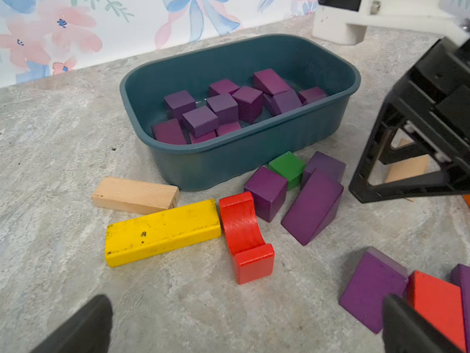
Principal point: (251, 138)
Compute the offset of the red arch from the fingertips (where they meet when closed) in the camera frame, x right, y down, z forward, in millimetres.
(-2, 16, 129)
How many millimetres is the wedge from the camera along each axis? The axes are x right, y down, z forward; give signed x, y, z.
(54, 47, 234)
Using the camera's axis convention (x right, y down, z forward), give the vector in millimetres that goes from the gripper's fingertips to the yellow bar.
(-68, 15, 129)
